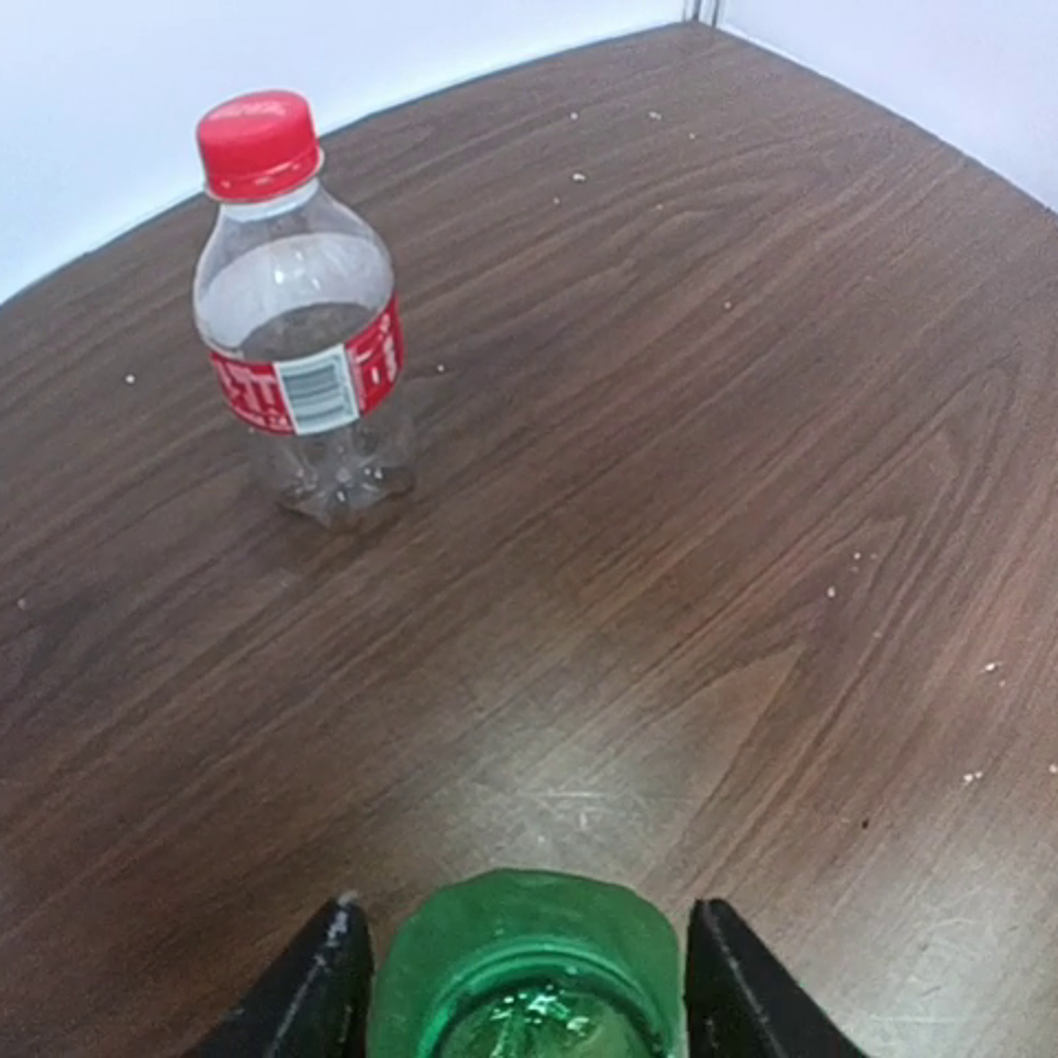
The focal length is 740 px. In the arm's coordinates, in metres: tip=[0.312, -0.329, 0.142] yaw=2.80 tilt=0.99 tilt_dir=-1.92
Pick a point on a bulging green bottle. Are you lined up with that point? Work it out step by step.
Bulging green bottle: pixel (523, 964)
Going straight down, the gripper lands at: (527, 935)
Offset right in the image ≈ -0.001 m
Offset up in the image ≈ -0.004 m
Image right, in the arm's axes = (cos(yaw), sin(yaw)) = (cos(2.80), sin(2.80)) = (-0.942, 0.335)
Image up, in the arm's axes = (-sin(yaw), cos(yaw)) = (-0.335, -0.942)
Move = offset right * image right + offset up * image up = -0.001 * (-0.942, 0.335) + (-0.004) * (-0.335, -0.942) = (0.002, 0.003) m
Target = tip + move = (0.312, -0.329) + (0.002, 0.003) = (0.314, -0.326) m
Length of the move = sqrt(0.002^2 + 0.003^2) = 0.004 m
Lined up (within 0.02 m)? 0.004 < 0.02, so yes
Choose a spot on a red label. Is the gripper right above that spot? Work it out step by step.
Red label: pixel (327, 391)
Going straight down, the gripper lands at: (527, 935)
Offset right in the image ≈ -0.059 m
Offset up in the image ≈ 0.144 m
Image right, in the arm's axes = (cos(yaw), sin(yaw)) = (cos(2.80), sin(2.80)) = (-0.942, 0.335)
Image up, in the arm's axes = (-sin(yaw), cos(yaw)) = (-0.335, -0.942)
Move = offset right * image right + offset up * image up = -0.059 * (-0.942, 0.335) + 0.144 * (-0.335, -0.942) = (0.007, -0.155) m
Target = tip + move = (0.312, -0.329) + (0.007, -0.155) = (0.319, -0.484) m
Length of the move = sqrt(0.007^2 + (-0.155)^2) = 0.155 m
Lined up (within 0.02 m)? 0.155 >= 0.02, so no
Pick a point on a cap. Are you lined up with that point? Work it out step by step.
Cap: pixel (258, 142)
Going straight down, the gripper lands at: (527, 935)
Offset right in the image ≈ -0.066 m
Offset up in the image ≈ 0.158 m
Image right, in the arm's axes = (cos(yaw), sin(yaw)) = (cos(2.80), sin(2.80)) = (-0.942, 0.335)
Image up, in the arm's axes = (-sin(yaw), cos(yaw)) = (-0.335, -0.942)
Move = offset right * image right + offset up * image up = -0.066 * (-0.942, 0.335) + 0.158 * (-0.335, -0.942) = (0.009, -0.171) m
Target = tip + move = (0.312, -0.329) + (0.009, -0.171) = (0.321, -0.500) m
Length of the move = sqrt(0.009^2 + (-0.171)^2) = 0.171 m
Lined up (within 0.02 m)? 0.171 >= 0.02, so no
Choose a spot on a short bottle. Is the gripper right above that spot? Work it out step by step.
Short bottle: pixel (292, 296)
Going straight down, the gripper lands at: (527, 935)
Offset right in the image ≈ -0.064 m
Offset up in the image ≈ 0.151 m
Image right, in the arm's axes = (cos(yaw), sin(yaw)) = (cos(2.80), sin(2.80)) = (-0.942, 0.335)
Image up, in the arm's axes = (-sin(yaw), cos(yaw)) = (-0.335, -0.942)
Move = offset right * image right + offset up * image up = -0.064 * (-0.942, 0.335) + 0.151 * (-0.335, -0.942) = (0.010, -0.164) m
Target = tip + move = (0.312, -0.329) + (0.010, -0.164) = (0.322, -0.493) m
Length of the move = sqrt(0.010^2 + (-0.164)^2) = 0.164 m
Lined up (within 0.02 m)? 0.164 >= 0.02, so no
